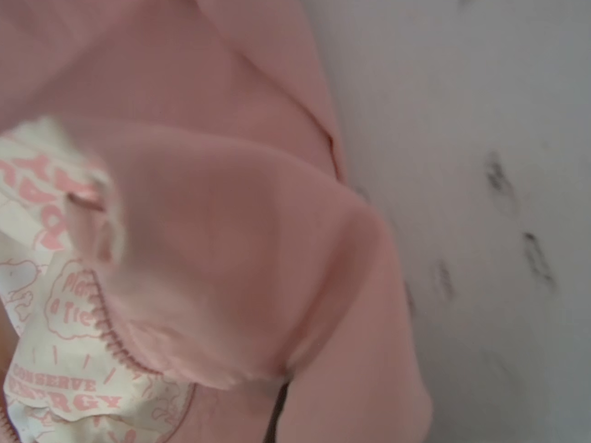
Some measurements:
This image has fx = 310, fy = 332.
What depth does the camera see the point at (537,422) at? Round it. Roughly 3in.
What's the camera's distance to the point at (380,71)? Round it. Roughly 3in.
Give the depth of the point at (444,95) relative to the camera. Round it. Roughly 3in.
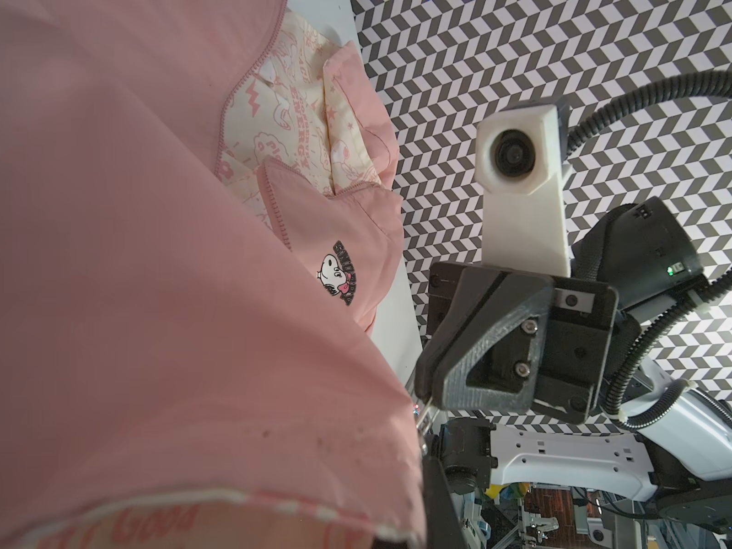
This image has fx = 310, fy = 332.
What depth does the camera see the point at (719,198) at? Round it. Roughly 17in.
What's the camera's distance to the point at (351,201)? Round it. Roughly 15in.
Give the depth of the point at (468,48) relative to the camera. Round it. Roughly 22in.
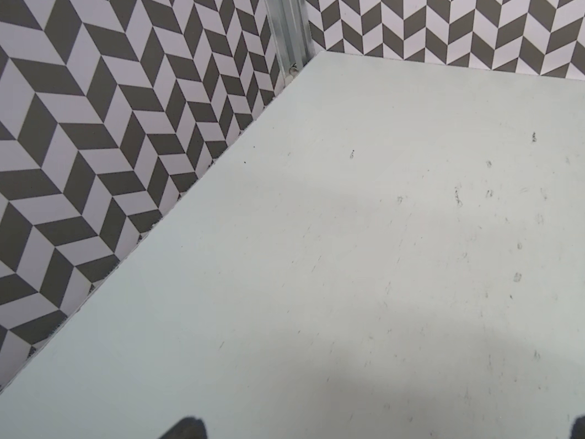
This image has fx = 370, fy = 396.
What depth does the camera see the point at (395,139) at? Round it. Roughly 13in.
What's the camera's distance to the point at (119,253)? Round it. Roughly 15in.
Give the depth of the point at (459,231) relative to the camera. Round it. Roughly 10in.
